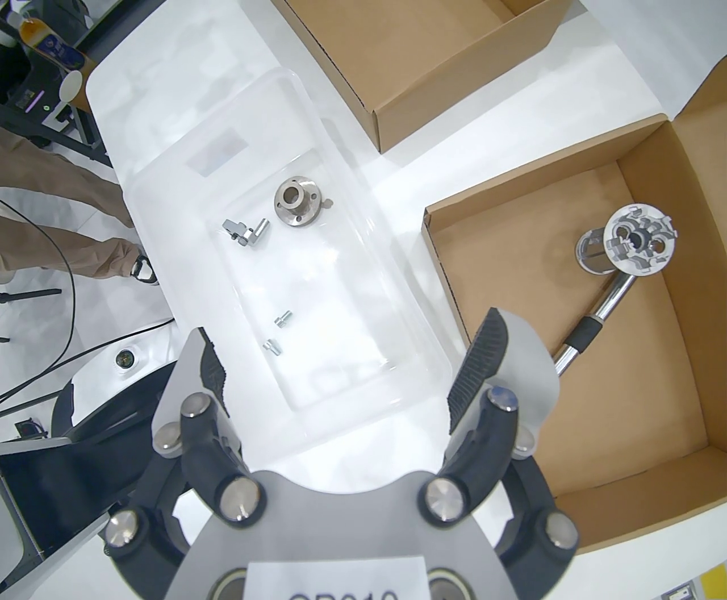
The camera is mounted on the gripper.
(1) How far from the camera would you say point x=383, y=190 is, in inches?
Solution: Close to 11.8 in.
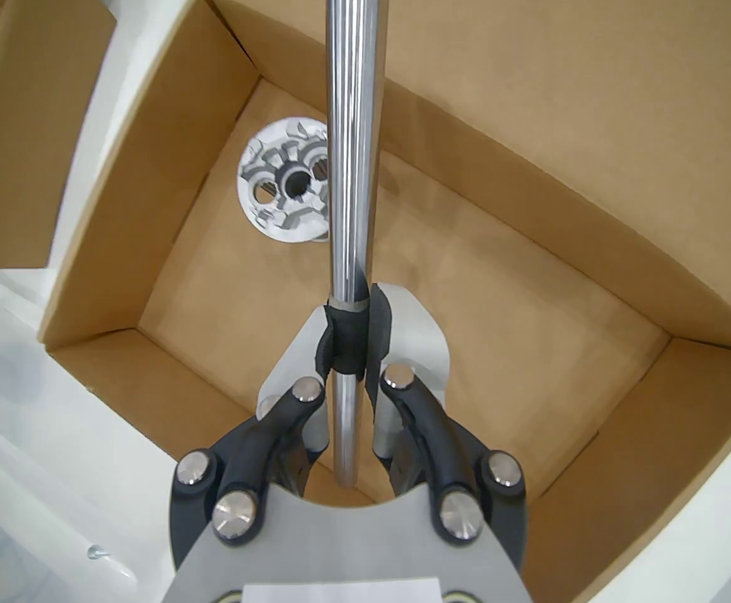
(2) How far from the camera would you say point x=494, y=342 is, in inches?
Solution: Close to 7.6 in.
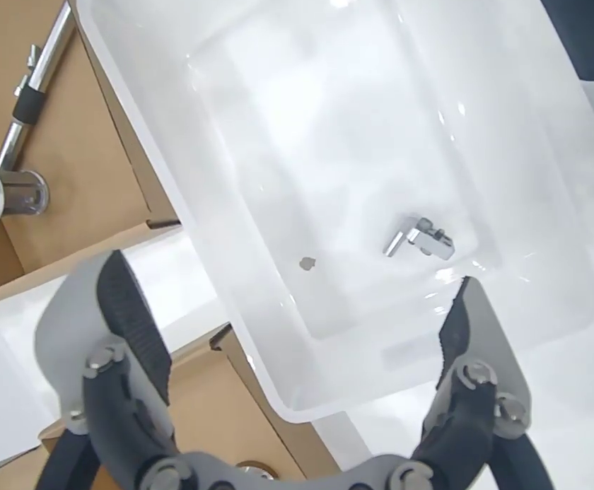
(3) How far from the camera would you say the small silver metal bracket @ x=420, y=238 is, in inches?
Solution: Close to 10.4 in.
